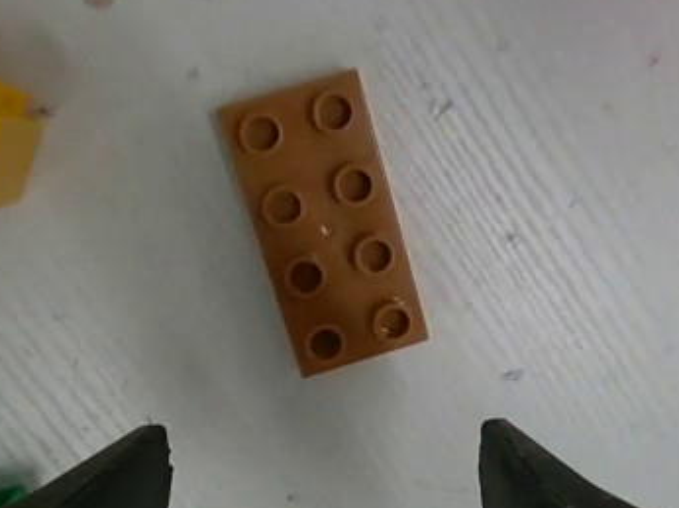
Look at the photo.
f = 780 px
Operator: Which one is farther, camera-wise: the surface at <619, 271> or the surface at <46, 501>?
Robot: The surface at <619, 271>
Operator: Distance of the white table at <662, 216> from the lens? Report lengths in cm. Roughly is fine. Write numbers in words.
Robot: Nineteen centimetres
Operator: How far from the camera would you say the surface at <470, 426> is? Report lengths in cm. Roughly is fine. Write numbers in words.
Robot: Twenty centimetres
